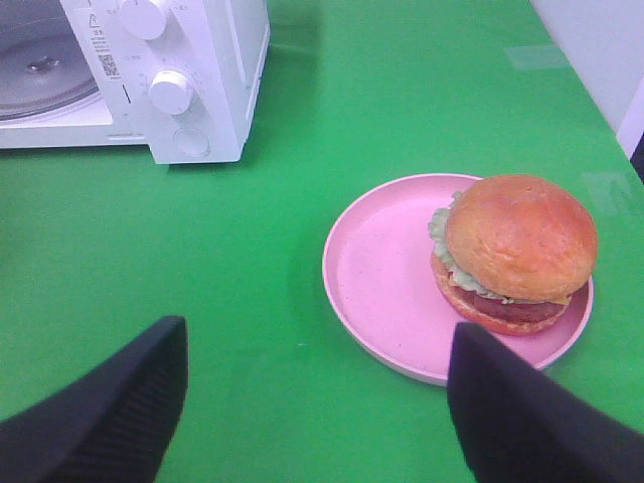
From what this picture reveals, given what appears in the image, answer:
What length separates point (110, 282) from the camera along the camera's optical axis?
45.1cm

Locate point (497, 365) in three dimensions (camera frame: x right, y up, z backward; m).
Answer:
(0.034, -0.028, -0.099)

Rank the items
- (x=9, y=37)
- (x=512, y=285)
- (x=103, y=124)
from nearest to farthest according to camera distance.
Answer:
(x=512, y=285)
(x=103, y=124)
(x=9, y=37)

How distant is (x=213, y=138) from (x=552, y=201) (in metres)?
0.319

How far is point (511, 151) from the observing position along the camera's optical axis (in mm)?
538

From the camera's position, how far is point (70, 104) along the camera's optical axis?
567 millimetres

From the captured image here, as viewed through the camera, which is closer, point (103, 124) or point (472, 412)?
point (472, 412)

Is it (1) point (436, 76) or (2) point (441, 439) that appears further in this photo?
(1) point (436, 76)

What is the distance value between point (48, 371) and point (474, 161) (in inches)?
17.14

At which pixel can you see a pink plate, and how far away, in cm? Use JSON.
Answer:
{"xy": [387, 277], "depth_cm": 43.1}

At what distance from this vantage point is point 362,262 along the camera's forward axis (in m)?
0.443

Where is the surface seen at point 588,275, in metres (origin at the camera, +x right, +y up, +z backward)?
(0.178, -0.035, -0.340)

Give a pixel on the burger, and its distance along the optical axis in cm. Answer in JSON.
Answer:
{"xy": [513, 252], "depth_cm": 33.5}

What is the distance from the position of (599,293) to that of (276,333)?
0.264m

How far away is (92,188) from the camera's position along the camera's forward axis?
539 mm

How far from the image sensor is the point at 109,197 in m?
0.527

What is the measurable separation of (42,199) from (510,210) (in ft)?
1.511

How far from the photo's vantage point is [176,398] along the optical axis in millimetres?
109

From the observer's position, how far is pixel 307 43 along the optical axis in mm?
722
